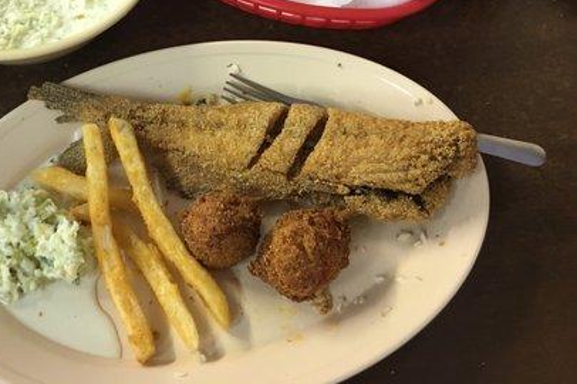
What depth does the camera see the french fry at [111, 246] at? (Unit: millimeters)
576 millimeters
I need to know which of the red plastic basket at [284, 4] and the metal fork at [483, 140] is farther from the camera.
the red plastic basket
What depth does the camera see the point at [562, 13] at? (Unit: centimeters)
70.1 centimeters
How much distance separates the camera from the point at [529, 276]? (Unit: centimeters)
59.2 centimeters
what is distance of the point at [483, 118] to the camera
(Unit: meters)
0.652 meters
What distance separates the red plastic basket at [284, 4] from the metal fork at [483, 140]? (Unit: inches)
6.0 inches
